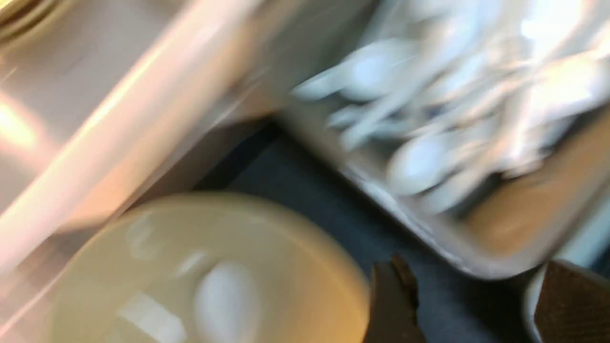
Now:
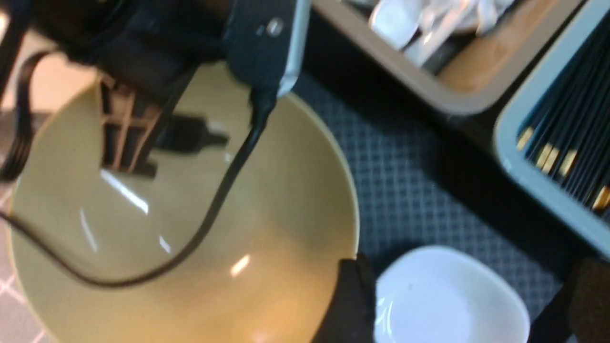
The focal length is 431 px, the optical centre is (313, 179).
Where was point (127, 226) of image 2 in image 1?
out of view
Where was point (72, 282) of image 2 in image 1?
out of view
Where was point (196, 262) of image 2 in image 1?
out of view
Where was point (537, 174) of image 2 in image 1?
out of view
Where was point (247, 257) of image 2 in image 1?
out of view
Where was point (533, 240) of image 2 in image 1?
out of view
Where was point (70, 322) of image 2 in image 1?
out of view
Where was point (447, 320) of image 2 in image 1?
out of view
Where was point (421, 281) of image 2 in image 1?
out of view
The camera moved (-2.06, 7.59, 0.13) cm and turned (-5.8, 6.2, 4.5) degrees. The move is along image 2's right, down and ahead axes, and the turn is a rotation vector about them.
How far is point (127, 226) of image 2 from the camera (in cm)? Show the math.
Same point in image 1: out of view, so can't triangulate
Depth ≈ 33.7 cm
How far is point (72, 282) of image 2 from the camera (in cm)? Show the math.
Same point in image 1: out of view, so can't triangulate
Depth ≈ 29.8 cm
